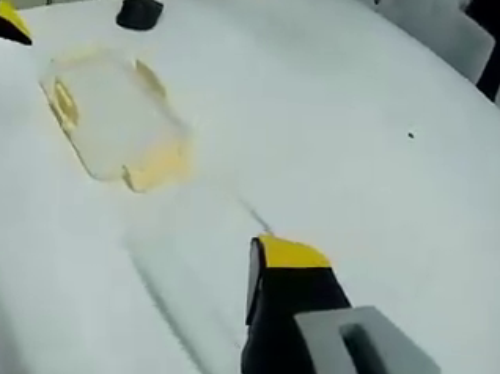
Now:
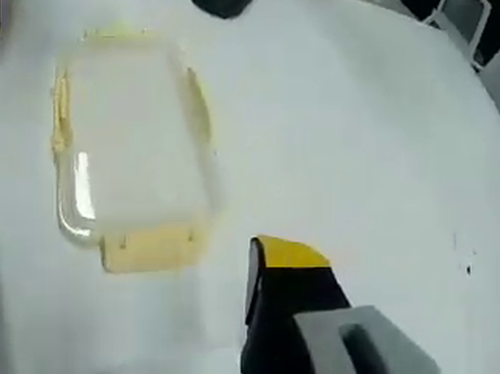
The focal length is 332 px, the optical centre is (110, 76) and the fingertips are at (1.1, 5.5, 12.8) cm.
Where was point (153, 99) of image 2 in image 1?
[118, 88]
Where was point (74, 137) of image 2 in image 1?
[74, 121]
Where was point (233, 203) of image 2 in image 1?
[199, 130]
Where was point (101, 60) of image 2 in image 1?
[72, 72]
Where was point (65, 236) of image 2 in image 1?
[94, 178]
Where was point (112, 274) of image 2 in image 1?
[138, 192]
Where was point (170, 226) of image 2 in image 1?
[164, 151]
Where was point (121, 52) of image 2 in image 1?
[84, 64]
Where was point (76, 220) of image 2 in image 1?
[98, 166]
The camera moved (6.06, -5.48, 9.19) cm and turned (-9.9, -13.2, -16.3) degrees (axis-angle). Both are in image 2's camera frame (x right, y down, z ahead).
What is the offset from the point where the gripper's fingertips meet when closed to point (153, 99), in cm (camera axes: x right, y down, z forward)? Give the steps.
Match in image 1: (118, 88)
Lens distortion: small
Corrected for the turn = (118, 88) rotated by (9.9, 13.2, 16.3) degrees = (200, 43)
Shift in y = 43 - 99 = -56 px
Pixels from centre = 43 - 76 = -33 px
Depth = (focal length · move down - pixels from centre · move ahead) / shift = (332 · (-5.48) - (-33) · 9.19) / (-56) = (-1819.36 - (-303.27)) / (-56) = -1516.09 / (-56) = 27.1 cm
Right of the camera = (x - centre x) · depth / focal length = (153 - 110) · 27.1 / 332 = 3.5 cm
Down from the camera = (y - centre y) · depth / focal length = (99 - 76) · 27.1 / 332 = 1.9 cm
From the fingertips = (right, down, depth) - fingertips = (3.5, 1.9, 27.1) - (1.1, 5.5, 12.8) = (2.4, -3.6, 14.3) cm
Is that point where the fingertips would close? no
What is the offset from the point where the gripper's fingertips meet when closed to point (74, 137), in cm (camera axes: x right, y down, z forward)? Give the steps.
Match in image 1: (74, 121)
Lens distortion: small
Corrected for the turn = (74, 121) rotated by (9.9, 13.2, 16.3) degrees = (147, 63)
Shift in y = 63 - 137 = -74 px
Pixels from centre = 63 - 76 = -13 px
Depth = (focal length · move down - pixels from centre · move ahead) / shift = (332 · (-5.48) - (-13) · 9.19) / (-74) = (-1819.36 - (-119.47)) / (-74) = -1699.89 / (-74) = 23.0 cm
Right of the camera = (x - centre x) · depth / focal length = (74 - 110) · 23.0 / 332 = -2.5 cm
Down from the camera = (y - centre y) · depth / focal length = (137 - 76) · 23.0 / 332 = 4.2 cm
From the fingertips = (right, down, depth) - fingertips = (-2.5, 4.2, 23.0) - (1.1, 5.5, 12.8) = (-3.6, -1.3, 10.2) cm
Is that point where the fingertips would close? no
